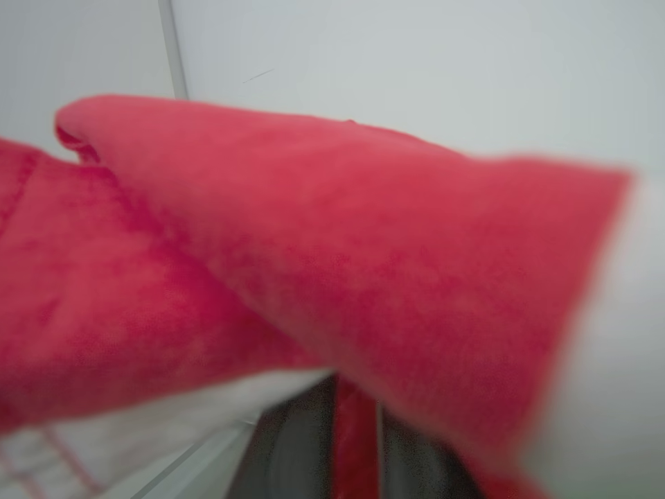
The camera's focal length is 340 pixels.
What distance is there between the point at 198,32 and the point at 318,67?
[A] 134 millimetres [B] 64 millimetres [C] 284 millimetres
[C] 284 millimetres

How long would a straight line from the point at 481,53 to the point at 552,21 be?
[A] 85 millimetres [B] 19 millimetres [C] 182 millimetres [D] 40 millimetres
[A] 85 millimetres

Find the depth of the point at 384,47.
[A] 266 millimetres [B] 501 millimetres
[B] 501 millimetres

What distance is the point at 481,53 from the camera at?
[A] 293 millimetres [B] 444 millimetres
[B] 444 millimetres

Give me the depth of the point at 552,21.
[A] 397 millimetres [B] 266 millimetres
[A] 397 millimetres

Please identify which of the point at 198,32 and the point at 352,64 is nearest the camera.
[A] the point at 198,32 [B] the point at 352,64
[B] the point at 352,64

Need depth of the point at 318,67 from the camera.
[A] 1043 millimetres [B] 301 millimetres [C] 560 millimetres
[C] 560 millimetres

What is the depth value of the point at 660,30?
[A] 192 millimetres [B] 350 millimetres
[B] 350 millimetres

